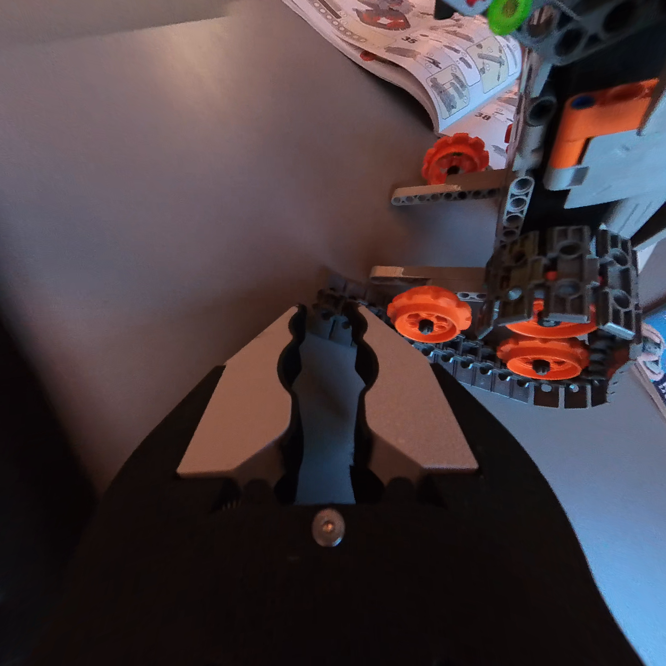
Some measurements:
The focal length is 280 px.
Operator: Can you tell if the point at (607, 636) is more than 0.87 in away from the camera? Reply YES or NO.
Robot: YES
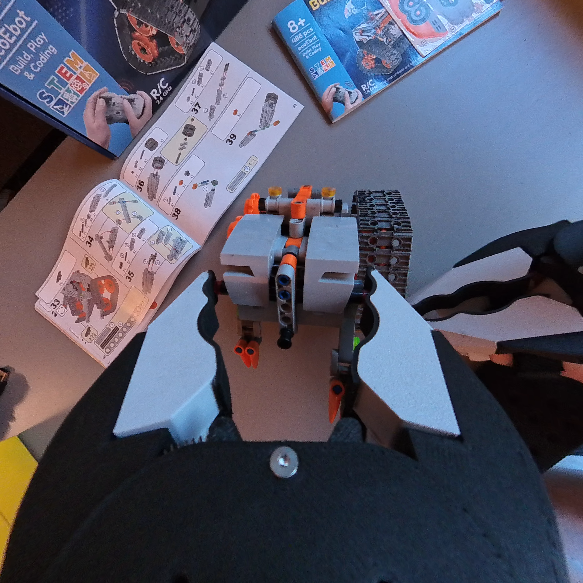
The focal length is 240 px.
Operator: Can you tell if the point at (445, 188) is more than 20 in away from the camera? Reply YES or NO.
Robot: NO
